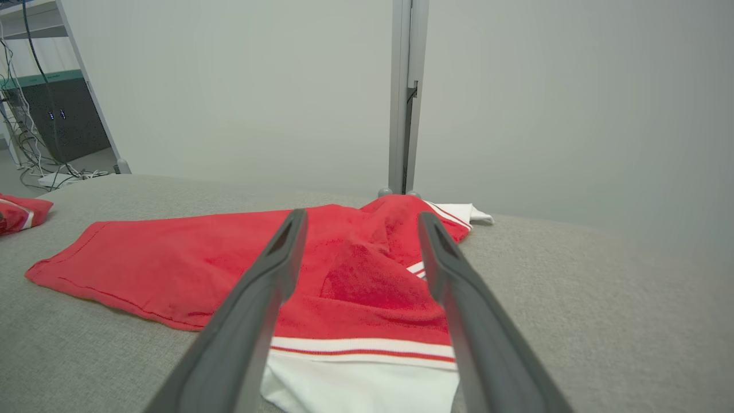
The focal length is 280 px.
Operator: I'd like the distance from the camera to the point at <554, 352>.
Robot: 20.3 cm.
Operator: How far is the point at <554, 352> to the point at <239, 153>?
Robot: 83.6 cm.
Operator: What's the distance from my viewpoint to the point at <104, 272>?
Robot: 26.1 cm.
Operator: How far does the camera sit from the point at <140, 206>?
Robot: 42.3 cm.
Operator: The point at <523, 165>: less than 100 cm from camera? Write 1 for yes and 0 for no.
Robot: 1
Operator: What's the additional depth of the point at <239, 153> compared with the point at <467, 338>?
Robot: 74.9 cm.
